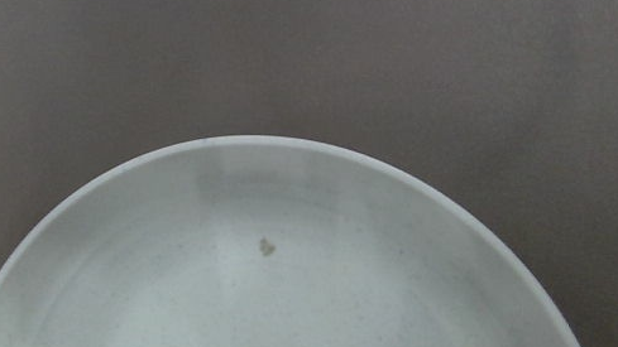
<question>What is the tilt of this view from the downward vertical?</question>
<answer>11°</answer>
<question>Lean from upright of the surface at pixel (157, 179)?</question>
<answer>40°</answer>
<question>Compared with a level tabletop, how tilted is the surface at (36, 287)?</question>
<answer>51°</answer>
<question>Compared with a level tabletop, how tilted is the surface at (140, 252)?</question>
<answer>23°</answer>
